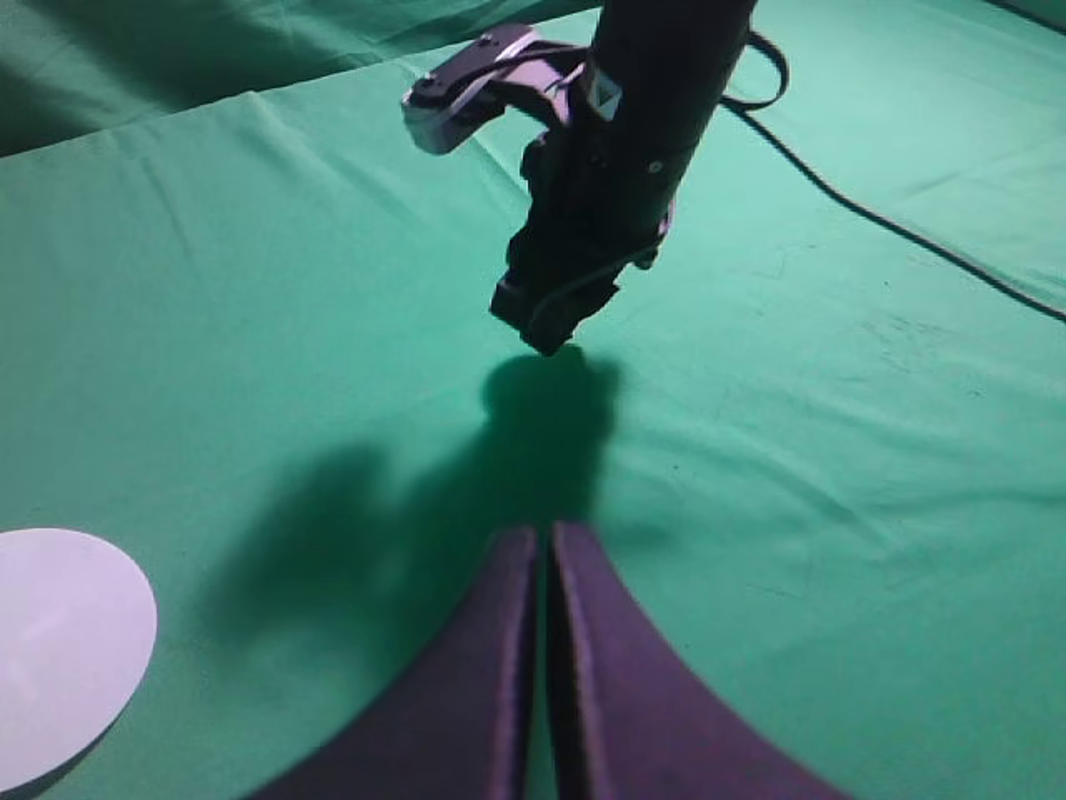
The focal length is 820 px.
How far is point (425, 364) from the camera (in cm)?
46.7
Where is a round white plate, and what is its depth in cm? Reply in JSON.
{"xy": [75, 595], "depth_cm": 36.5}
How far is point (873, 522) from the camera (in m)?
0.40
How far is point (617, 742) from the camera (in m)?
0.07
